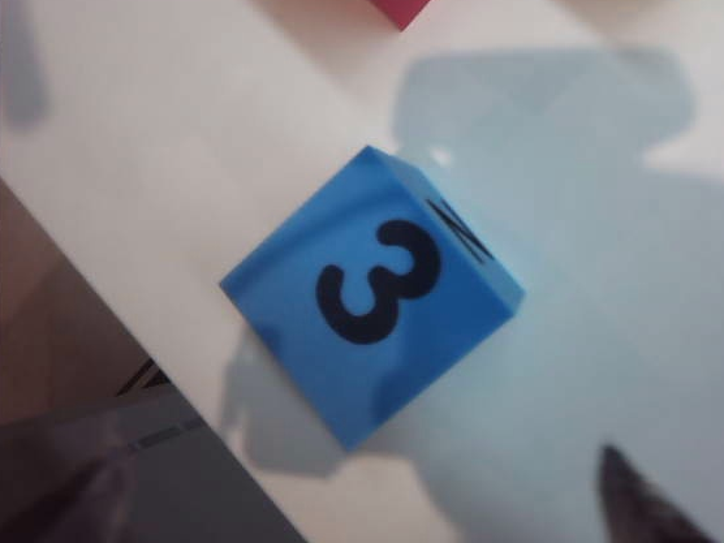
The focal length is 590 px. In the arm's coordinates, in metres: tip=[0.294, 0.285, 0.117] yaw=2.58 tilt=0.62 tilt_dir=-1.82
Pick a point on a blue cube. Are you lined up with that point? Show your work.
Blue cube: pixel (370, 296)
Where the gripper would land if lowered vertically: (414, 403)
Gap right in the picture ≈ -0.011 m
Gap up in the picture ≈ 0.023 m
Picture right, in the arm's axes = (cos(yaw), sin(yaw)) = (cos(2.58), sin(2.58)) = (-0.846, 0.533)
Picture up, in the arm's axes = (-sin(yaw), cos(yaw)) = (-0.533, -0.846)
Move = gap right × picture right + gap up × picture up = -0.011 × (-0.846, 0.533) + 0.023 × (-0.533, -0.846) = (-0.003, -0.025) m
Target = tip + move = (0.294, 0.285) + (-0.003, -0.025) = (0.291, 0.260) m
Distance to move = √((-0.003)² + (-0.025)²) = 0.025 m
Lined up (within 0.02 m)? 0.025 ≥ 0.02, so no
